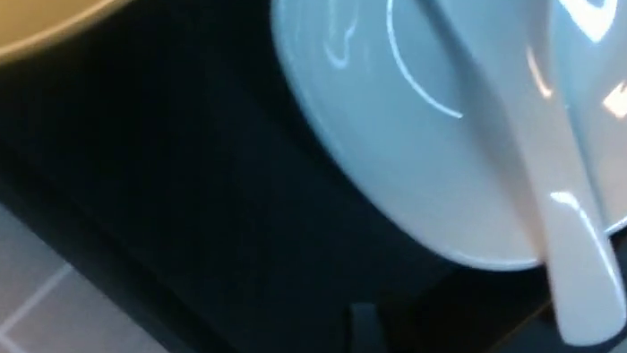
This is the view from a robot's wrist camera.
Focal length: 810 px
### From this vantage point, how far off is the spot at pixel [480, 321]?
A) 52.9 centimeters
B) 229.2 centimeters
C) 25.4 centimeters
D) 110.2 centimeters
C

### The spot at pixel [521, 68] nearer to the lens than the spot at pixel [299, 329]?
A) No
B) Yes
B

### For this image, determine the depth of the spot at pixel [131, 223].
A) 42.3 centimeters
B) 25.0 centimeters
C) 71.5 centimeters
B

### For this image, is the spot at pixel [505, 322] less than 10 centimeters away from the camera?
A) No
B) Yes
A

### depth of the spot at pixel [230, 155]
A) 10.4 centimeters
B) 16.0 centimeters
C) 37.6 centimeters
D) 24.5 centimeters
D

